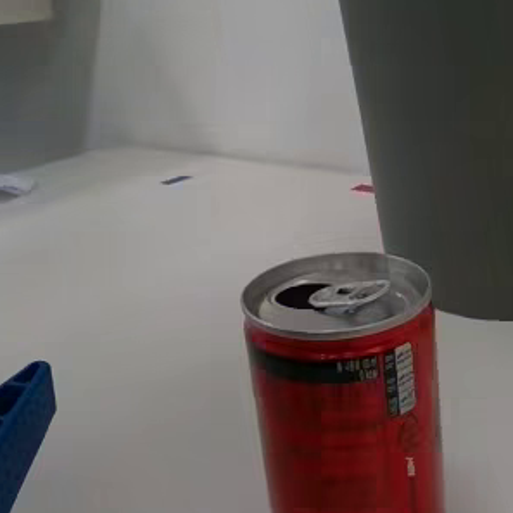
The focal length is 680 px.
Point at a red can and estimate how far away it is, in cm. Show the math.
Position in the image: (349, 455)
Endpoints: (264, 461), (441, 447)
Size in pixels = sqrt((441 - 264)^2 + (461 - 447)^2) = 178 px
True size: about 4.8 cm
Distance = focal length * true size / size in pixels = 680 * 4.8 / 178 = 18.3 cm
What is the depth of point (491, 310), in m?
0.369
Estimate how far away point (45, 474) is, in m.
0.287
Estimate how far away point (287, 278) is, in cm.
19.7
